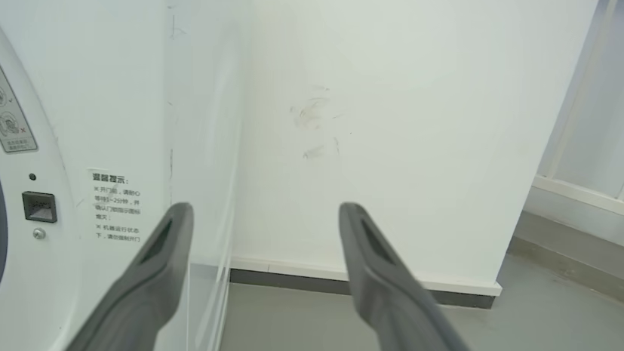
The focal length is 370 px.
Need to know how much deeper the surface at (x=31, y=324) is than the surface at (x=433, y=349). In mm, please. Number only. 209
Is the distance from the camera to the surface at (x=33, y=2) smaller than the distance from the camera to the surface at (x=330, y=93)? yes
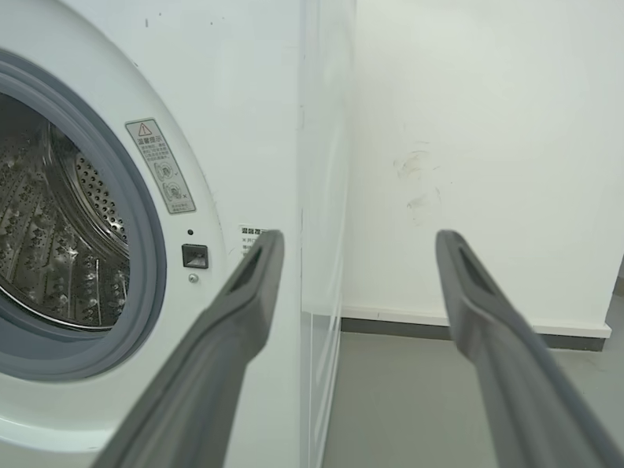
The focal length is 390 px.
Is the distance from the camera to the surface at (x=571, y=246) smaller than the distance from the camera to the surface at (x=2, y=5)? no
